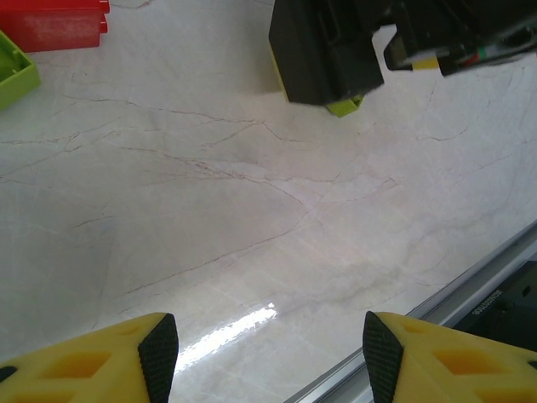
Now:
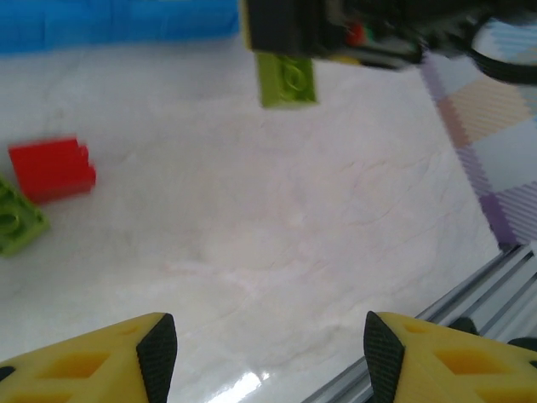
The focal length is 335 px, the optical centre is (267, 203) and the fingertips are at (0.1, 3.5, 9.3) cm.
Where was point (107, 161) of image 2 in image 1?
[123, 6]
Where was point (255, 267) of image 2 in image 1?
[316, 178]
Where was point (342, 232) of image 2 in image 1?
[416, 147]
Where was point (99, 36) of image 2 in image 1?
out of view
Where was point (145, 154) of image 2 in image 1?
[176, 5]
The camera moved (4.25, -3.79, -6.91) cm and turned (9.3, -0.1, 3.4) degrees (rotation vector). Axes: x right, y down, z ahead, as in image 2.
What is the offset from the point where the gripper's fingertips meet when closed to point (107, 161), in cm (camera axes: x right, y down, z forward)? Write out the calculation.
Same point in image 1: (123, 6)
Lens distortion: small
Corrected for the turn = (123, 6) rotated by (-9.3, 0.1, -3.4) degrees = (125, 81)
Disparity in y = 81 - 161 = -80 px
Pixels from centre = 81 - 203 = -122 px
Depth = (focal length * move down - pixels from centre * move ahead) / disparity = (335 * (-3.79) - (-122) * (-6.91)) / (-80) = (-1269.65 - 843.02) / (-80) = -2112.67 / (-80) = 26.4 cm
Right of the camera = (x - centre x) * depth / focal length = (107 - 267) * 26.4 / 335 = -12.6 cm
Down from the camera = (y - centre y) * depth / focal length = (161 - 203) * 26.4 / 335 = -3.3 cm
From the fingertips = (right, down, depth) - fingertips = (-12.6, -3.3, 26.4) - (0.1, 3.5, 9.3) = (-12.7, -6.8, 17.1) cm
Would the fingertips close on that exact spot? no
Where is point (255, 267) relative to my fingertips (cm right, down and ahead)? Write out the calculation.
Same point in image 1: (316, 178)
Lens distortion: small
Corrected for the turn = (316, 178) rotated by (-9.3, 0.1, -3.4) degrees = (317, 230)
Disparity in x = 317 - 255 = 62 px
Pixels from centre = 317 - 267 = 50 px
Depth = (focal length * move right - pixels from centre * move ahead) / disparity = (335 * 4.25 - 50 * (-6.91)) / 62 = (1423.75 - (-345.5)) / 62 = 1769.25 / 62 = 28.5 cm
Right of the camera = (x - centre x) * depth / focal length = (255 - 267) * 28.5 / 335 = -1.0 cm
Down from the camera = (y - centre y) * depth / focal length = (267 - 203) * 28.5 / 335 = 5.4 cm
From the fingertips = (right, down, depth) - fingertips = (-1.0, 5.4, 28.5) - (0.1, 3.5, 9.3) = (-1.1, 1.9, 19.2) cm
Would the fingertips close on that exact spot? no
